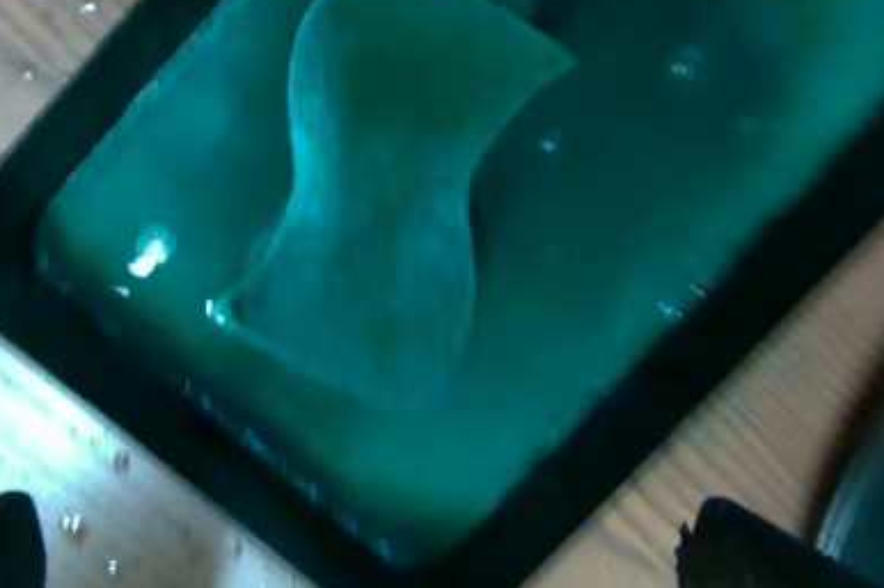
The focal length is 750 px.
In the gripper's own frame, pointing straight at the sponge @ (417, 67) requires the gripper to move up.
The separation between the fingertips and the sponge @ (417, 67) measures 5.5 inches.
